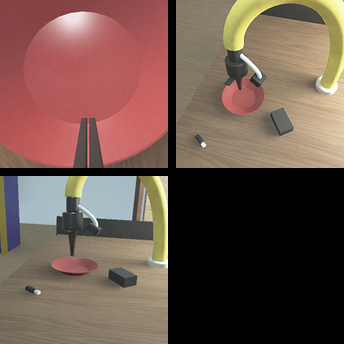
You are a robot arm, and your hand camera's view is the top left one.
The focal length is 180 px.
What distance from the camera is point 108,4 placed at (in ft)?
0.427

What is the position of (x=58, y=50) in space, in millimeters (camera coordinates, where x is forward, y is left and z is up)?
(144, 19, 26)

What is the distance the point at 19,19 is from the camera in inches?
5.01

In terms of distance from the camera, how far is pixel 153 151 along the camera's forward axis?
0.201 m

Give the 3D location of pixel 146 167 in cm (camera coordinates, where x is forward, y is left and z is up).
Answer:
(21.1, -7.6, -10.0)

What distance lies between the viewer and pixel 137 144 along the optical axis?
166 millimetres

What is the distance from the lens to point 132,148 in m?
0.167

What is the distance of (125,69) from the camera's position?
0.505 feet

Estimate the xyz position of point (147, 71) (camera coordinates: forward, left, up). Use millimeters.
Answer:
(154, -54, 10)

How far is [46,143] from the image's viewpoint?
0.166 m

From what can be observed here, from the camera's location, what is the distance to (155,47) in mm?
143

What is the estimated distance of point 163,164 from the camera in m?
0.211
